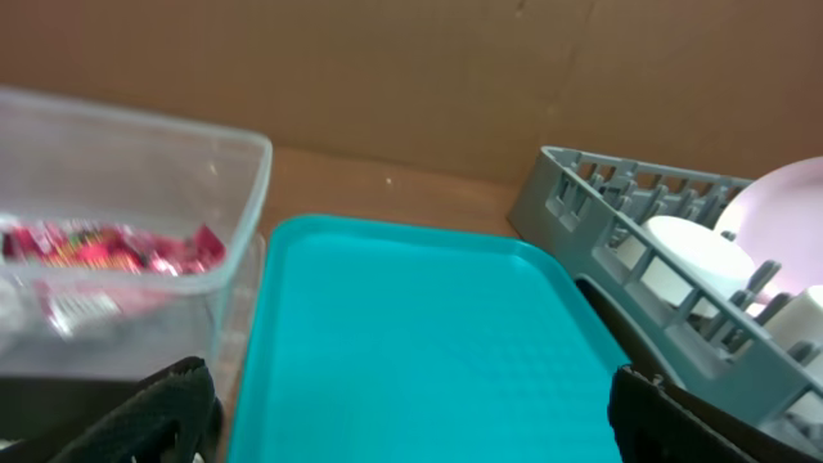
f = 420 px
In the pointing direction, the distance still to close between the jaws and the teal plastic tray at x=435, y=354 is 18.0 cm.
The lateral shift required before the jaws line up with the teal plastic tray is 1.8 cm to the right.
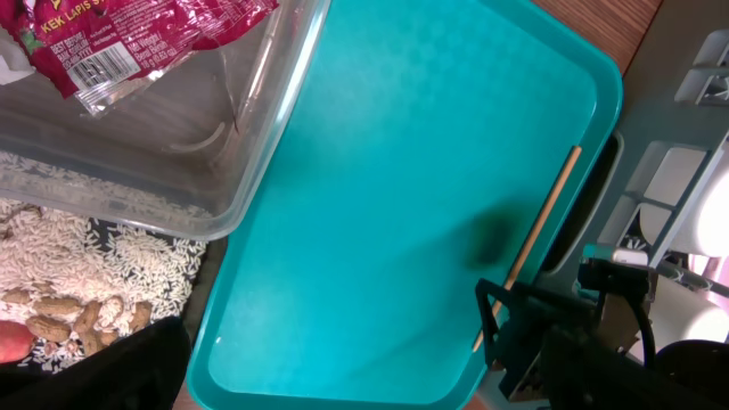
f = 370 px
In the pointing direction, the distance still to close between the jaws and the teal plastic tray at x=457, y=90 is 24.9 cm.
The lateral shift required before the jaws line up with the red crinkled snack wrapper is 14.4 cm to the left.
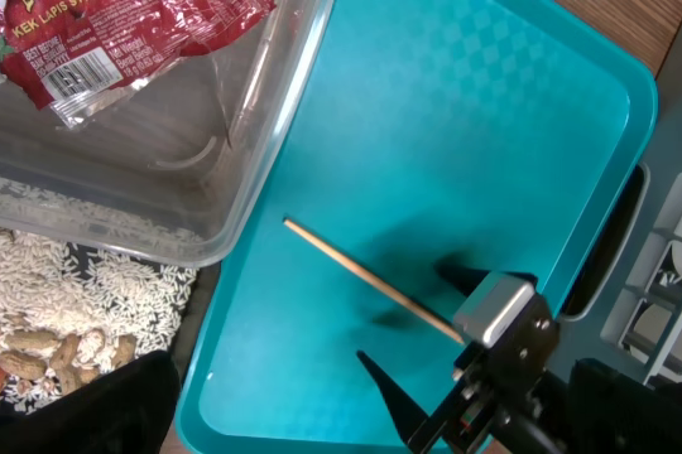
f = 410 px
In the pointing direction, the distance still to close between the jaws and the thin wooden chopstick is 21.2 cm.
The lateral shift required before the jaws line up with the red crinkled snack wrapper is 14.5 cm to the left.
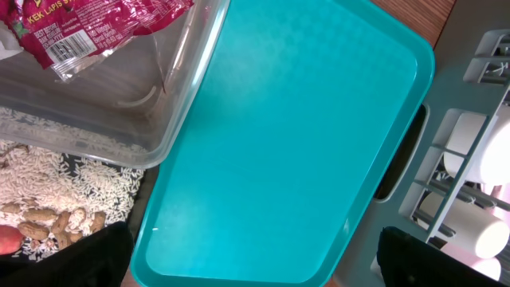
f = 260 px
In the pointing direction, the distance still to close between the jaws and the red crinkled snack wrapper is 14.3 cm.
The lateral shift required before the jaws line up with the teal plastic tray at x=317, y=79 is 7.5 cm to the right.
